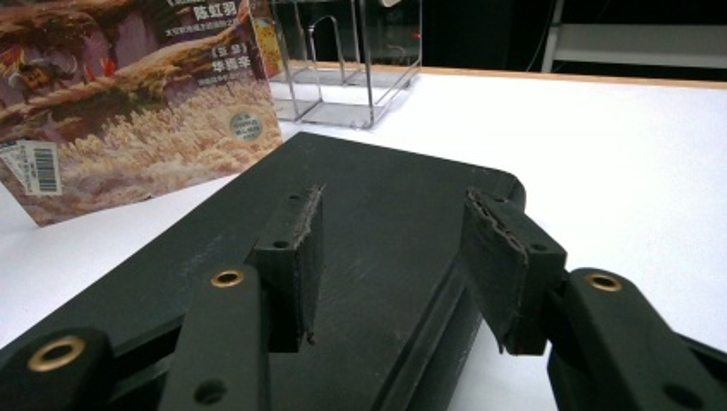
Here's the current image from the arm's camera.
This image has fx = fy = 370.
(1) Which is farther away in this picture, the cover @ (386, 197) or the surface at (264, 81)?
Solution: My answer is the surface at (264, 81).
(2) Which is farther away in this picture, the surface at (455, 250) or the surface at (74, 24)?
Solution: My answer is the surface at (74, 24).
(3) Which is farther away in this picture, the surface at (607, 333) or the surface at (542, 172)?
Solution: My answer is the surface at (542, 172).
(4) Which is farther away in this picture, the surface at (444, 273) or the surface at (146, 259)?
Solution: My answer is the surface at (146, 259).
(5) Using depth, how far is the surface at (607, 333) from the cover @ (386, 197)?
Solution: It's about 13.8 centimetres.
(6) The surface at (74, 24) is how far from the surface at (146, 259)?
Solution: I get 16.7 centimetres.
